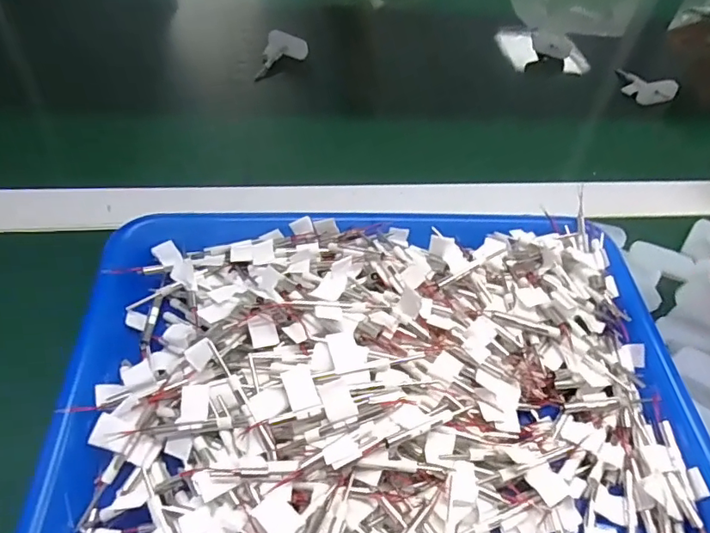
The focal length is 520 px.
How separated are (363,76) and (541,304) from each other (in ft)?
2.843

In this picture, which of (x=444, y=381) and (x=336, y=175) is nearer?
(x=444, y=381)

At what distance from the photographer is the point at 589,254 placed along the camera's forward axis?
335 mm

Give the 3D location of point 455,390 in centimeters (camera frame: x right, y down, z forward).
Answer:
(5.2, 6.4, 27.0)

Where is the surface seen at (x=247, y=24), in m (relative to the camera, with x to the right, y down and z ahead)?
(-0.203, -0.456, 0.984)

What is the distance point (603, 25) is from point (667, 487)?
0.704 meters

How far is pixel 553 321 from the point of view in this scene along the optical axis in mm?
304

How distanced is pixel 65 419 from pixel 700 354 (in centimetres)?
35.5

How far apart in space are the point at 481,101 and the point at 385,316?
846 millimetres

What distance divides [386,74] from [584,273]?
2.734ft

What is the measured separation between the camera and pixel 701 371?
308mm

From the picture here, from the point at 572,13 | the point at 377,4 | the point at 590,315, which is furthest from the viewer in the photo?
the point at 377,4

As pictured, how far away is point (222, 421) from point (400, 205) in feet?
0.683

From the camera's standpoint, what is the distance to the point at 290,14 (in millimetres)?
979

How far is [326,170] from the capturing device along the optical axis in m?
1.049

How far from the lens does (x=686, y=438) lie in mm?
277

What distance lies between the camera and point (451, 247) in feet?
1.006

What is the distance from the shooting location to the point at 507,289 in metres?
0.320

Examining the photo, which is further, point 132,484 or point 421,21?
point 421,21

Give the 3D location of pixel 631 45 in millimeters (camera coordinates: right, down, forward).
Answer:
(405, -323, 765)

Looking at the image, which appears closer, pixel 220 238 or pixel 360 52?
pixel 220 238

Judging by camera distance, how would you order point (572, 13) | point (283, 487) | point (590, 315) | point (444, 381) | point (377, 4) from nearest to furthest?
point (283, 487), point (444, 381), point (590, 315), point (572, 13), point (377, 4)

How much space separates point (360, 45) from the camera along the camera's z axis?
40.71 inches
